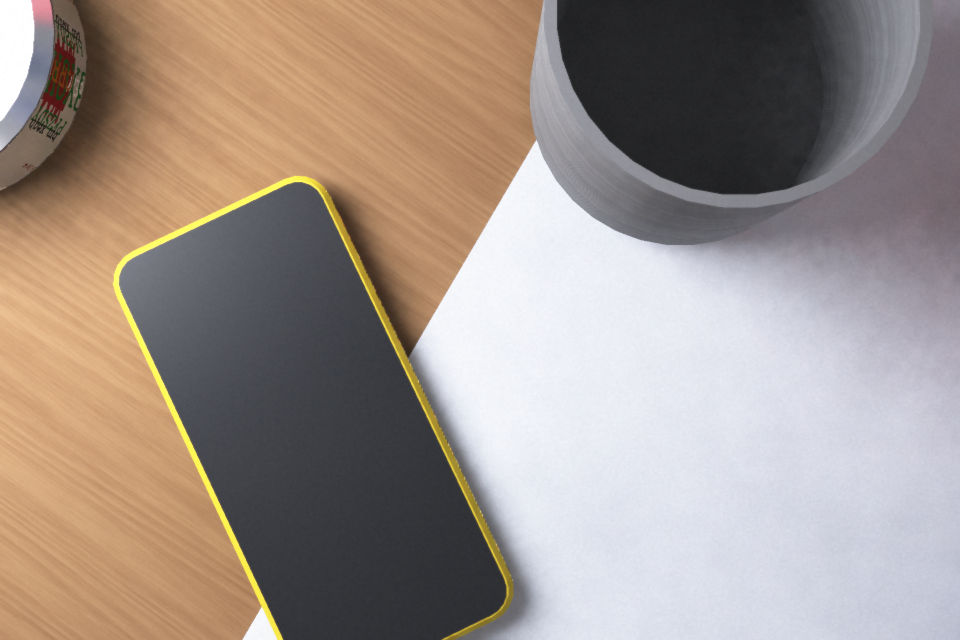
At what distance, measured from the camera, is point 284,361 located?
1.106 feet

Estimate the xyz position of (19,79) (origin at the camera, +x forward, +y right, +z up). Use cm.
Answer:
(31.6, -12.6, 6.6)

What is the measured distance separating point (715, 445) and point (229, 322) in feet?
0.49

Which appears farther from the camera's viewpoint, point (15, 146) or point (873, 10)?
point (15, 146)

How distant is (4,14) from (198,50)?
0.187 feet

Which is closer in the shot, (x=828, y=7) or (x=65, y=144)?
(x=828, y=7)

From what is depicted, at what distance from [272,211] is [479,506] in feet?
0.35

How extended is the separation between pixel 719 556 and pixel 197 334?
0.17 metres

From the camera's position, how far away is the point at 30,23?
31.6 centimetres

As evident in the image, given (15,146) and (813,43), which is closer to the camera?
(15,146)

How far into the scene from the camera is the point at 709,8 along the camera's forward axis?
13.61 inches

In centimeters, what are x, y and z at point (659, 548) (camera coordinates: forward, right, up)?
(34.3, 5.4, -6.8)

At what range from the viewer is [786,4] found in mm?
346

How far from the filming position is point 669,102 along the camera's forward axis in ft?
1.13

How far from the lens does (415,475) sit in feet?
1.10

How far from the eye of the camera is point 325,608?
33.4 centimetres

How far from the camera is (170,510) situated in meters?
0.34

